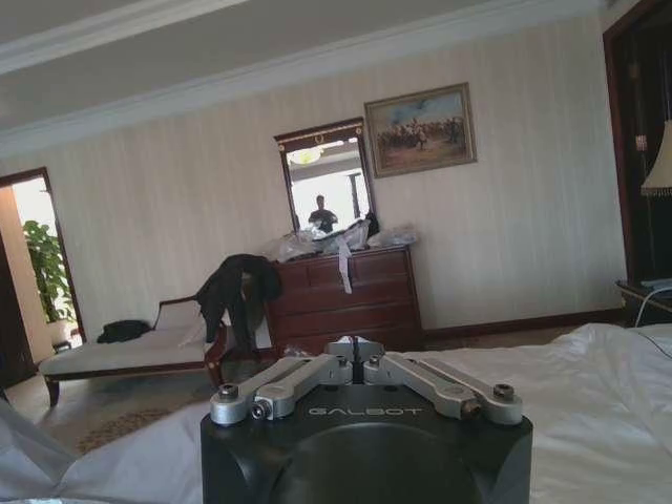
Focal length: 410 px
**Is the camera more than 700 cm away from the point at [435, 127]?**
no

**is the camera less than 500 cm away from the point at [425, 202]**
yes

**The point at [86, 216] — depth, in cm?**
398.3 cm

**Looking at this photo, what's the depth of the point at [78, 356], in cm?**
340.3 cm

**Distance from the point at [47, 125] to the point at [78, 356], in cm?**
223.6 cm

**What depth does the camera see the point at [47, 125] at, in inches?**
153.8 in

